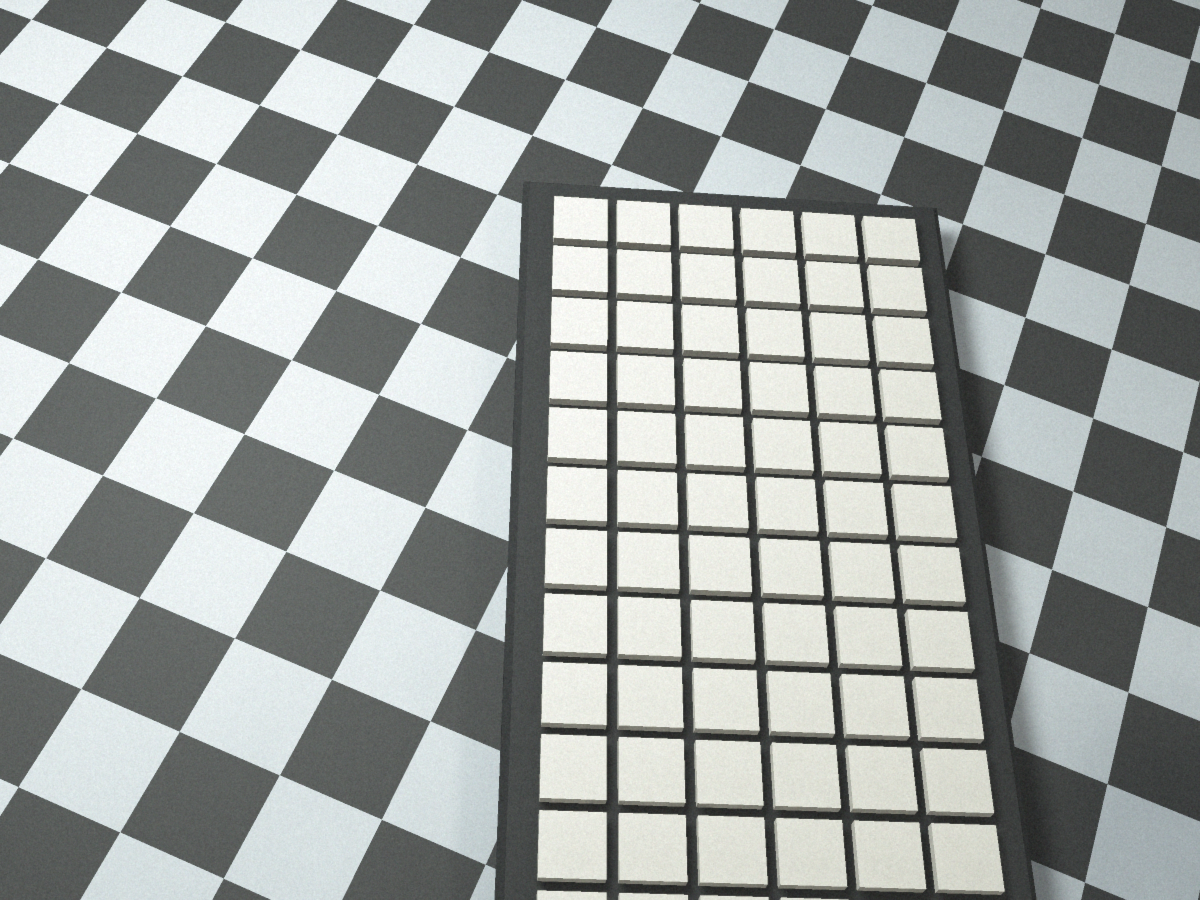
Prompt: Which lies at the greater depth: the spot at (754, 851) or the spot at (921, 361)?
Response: the spot at (921, 361)

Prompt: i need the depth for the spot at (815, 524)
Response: 16.2 in

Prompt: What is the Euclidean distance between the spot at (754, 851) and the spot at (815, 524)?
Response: 3.6 in

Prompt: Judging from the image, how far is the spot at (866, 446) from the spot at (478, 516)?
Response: 4.3 in

